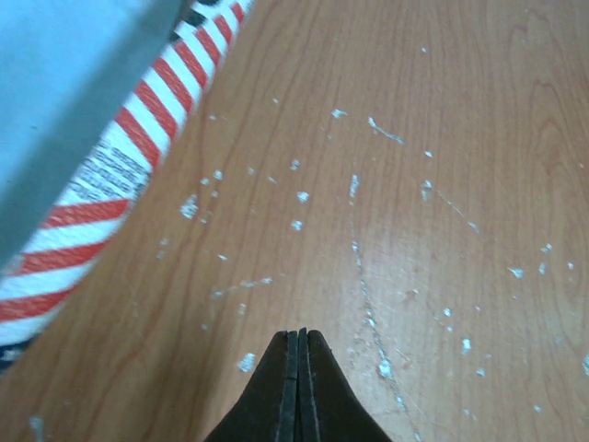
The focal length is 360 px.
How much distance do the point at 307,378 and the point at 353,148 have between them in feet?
0.37

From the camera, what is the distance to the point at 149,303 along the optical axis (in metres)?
0.11

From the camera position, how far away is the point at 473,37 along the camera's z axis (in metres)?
0.21

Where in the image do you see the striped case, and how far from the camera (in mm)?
(111,166), 73 mm

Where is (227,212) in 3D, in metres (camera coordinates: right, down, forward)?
(-0.023, -0.004, 0.131)

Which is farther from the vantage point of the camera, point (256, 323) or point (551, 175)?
point (551, 175)

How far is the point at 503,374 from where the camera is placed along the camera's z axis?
0.492 ft

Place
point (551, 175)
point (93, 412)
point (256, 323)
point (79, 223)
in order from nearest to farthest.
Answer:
point (79, 223), point (93, 412), point (256, 323), point (551, 175)

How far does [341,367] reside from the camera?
0.422 ft

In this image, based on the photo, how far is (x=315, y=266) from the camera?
13.7cm

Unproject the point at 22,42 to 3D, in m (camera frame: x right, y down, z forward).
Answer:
(-0.078, -0.052, 0.104)

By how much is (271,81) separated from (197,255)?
0.08 meters

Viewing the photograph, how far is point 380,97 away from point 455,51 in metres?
0.07

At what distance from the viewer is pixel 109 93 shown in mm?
116

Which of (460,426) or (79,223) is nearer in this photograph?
(79,223)

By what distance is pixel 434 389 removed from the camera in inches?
5.42

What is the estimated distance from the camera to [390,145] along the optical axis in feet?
0.55

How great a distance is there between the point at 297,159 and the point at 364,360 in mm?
82
